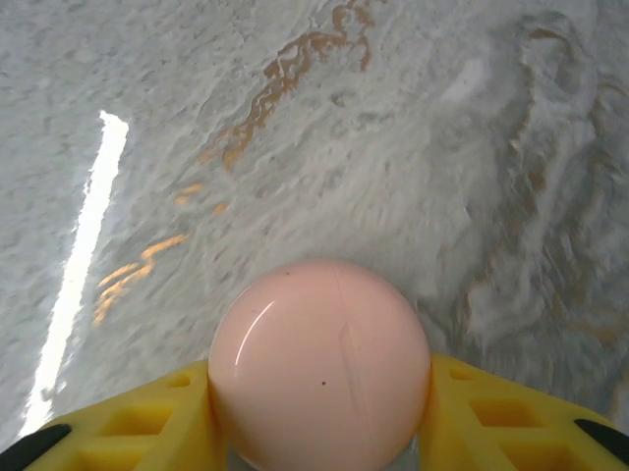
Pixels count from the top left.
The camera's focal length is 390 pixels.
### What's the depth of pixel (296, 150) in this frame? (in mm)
~109 mm

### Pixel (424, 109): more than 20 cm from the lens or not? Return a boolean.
False

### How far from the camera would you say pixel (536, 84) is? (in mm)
~116 mm

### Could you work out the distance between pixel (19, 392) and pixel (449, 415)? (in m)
~0.107 m

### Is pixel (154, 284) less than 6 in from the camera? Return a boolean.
True

